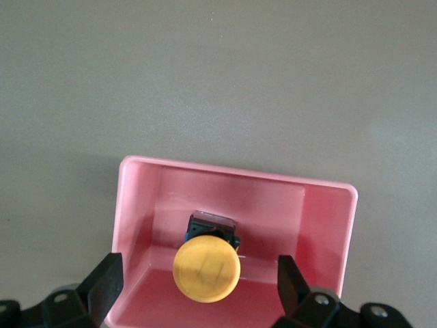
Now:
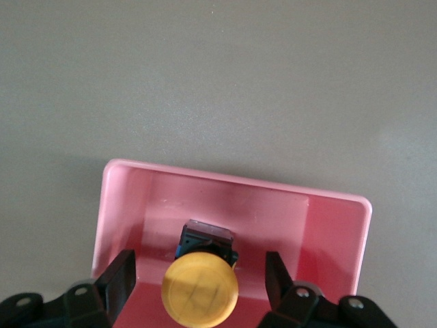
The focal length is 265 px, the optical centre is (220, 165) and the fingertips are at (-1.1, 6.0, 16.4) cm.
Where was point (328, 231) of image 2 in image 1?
[321, 218]
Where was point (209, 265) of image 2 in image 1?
[214, 246]
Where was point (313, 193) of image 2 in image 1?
[306, 182]
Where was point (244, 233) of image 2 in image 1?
[246, 222]
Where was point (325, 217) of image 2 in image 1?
[318, 205]
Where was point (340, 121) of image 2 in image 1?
[332, 117]
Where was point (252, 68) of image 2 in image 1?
[250, 70]
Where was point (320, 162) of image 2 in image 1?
[315, 155]
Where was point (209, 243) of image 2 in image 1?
[214, 229]
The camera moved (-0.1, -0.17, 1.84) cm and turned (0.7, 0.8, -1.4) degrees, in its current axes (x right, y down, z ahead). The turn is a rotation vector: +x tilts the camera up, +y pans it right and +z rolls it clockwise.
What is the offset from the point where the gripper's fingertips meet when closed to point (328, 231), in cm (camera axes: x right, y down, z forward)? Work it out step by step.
Same point in image 1: (321, 218)
Lens distortion: small
Without the rotation = (321, 218) rotated by (-0.7, -0.8, 1.4) degrees = (316, 223)
Disparity in x = 316 - 328 = -12 px
Pixels from centre = 316 - 220 = 96 px
Depth = (focal length * move right - pixels from centre * move ahead) / disparity = (265 * (-0.1) - 96 * 1.84) / (-12) = (-26.5 - 176.64) / (-12) = -203.14 / (-12) = 16.9 cm
Right of the camera = (x - centre x) * depth / focal length = (328 - 220) * 16.9 / 265 = 6.9 cm
Down from the camera = (y - centre y) * depth / focal length = (231 - 165) * 16.9 / 265 = 4.2 cm
From the fingertips = (right, down, depth) - fingertips = (6.9, 4.2, 16.9) - (-1.1, 6.0, 16.4) = (8.0, -1.8, 0.5) cm
Between the fingers? no
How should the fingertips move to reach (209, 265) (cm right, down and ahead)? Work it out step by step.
Same point in image 1: (214, 246)
Lens distortion: small
Without the rotation = (214, 246) rotated by (-0.7, -0.8, 1.4) degrees = (208, 249)
Disparity in y = 249 - 265 = -16 px
Pixels from centre = 249 - 165 = 84 px
Depth = (focal length * move down - pixels from centre * move ahead) / disparity = (265 * (-0.17) - 84 * 1.84) / (-16) = (-45.05 - 154.56) / (-16) = -199.61 / (-16) = 12.5 cm
Right of the camera = (x - centre x) * depth / focal length = (209 - 220) * 12.5 / 265 = -0.5 cm
Down from the camera = (y - centre y) * depth / focal length = (265 - 165) * 12.5 / 265 = 4.7 cm
From the fingertips = (right, down, depth) - fingertips = (-0.5, 4.7, 12.5) - (-1.1, 6.0, 16.4) = (0.6, -1.3, -3.9) cm
Between the fingers? maybe
